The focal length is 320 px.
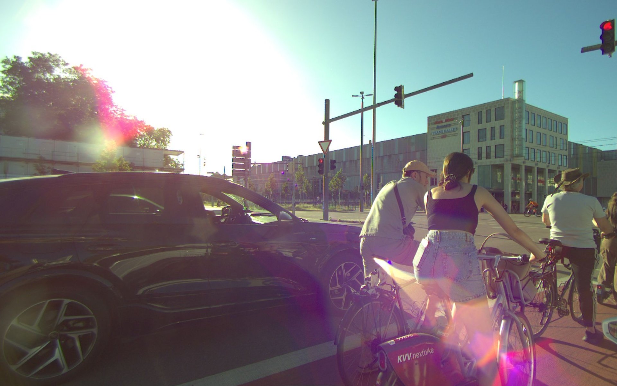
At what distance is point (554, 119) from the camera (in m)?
71.4

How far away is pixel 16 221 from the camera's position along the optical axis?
96.1 inches

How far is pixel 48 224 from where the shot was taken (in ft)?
8.26

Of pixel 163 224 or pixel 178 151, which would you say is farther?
pixel 178 151

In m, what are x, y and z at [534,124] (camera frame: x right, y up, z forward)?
(46.71, 14.25, 66.19)

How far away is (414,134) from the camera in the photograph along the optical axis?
77235 millimetres

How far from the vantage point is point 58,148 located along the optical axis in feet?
130

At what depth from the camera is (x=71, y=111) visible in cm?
4513

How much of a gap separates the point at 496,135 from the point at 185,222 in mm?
70389

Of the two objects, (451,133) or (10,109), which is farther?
(451,133)

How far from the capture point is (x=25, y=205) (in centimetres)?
247

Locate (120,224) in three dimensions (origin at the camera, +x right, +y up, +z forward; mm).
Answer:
(-1686, -247, 2797)

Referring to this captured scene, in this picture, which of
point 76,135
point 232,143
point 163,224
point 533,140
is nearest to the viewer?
point 163,224

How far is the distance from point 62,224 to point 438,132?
7679cm

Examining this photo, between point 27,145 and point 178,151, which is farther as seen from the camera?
point 178,151

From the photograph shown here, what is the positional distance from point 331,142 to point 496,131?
58212 millimetres

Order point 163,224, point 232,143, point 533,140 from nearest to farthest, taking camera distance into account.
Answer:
point 163,224, point 232,143, point 533,140

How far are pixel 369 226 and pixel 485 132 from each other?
7087 cm

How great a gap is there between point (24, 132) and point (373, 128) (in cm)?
5066

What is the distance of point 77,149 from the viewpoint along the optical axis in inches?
1597

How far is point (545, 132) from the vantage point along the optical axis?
69.0 meters

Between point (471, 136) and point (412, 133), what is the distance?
14.9 metres

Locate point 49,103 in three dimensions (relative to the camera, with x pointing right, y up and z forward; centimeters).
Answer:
(-4080, 1372, 4934)
